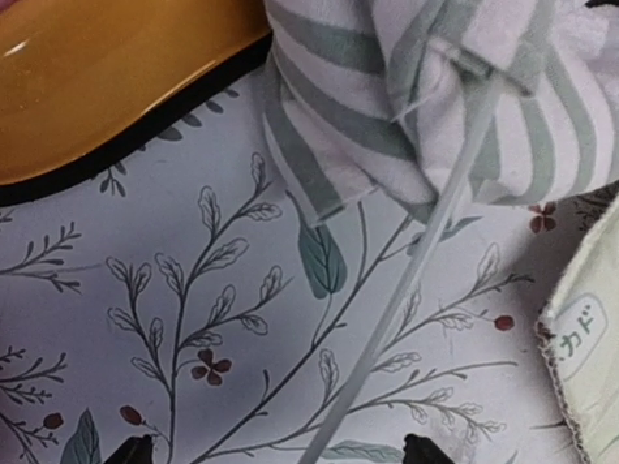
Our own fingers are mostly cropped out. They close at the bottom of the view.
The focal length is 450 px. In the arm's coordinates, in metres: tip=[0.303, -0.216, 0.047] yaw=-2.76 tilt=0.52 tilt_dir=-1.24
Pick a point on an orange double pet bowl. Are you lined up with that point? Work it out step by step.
Orange double pet bowl: at (30, 54)
Where the gripper would land: (275, 406)
Error right in the picture ≈ -0.072 m
Error up in the picture ≈ 0.105 m
Picture right, in the arm's axes = (cos(yaw), sin(yaw)) = (cos(-2.76), sin(-2.76)) = (-0.928, -0.372)
Picture up, in the arm's axes = (-sin(yaw), cos(yaw)) = (0.372, -0.928)
Move = error right × picture right + error up × picture up = -0.072 × (-0.928, -0.372) + 0.105 × (0.372, -0.928) = (0.106, -0.071) m
Goal = tip + move = (0.303, -0.216) + (0.106, -0.071) = (0.409, -0.287) m
Length of the move = √(0.106² + (-0.071)²) = 0.128 m
Lined up (within 0.02 m)? 0.128 ≥ 0.02, so no
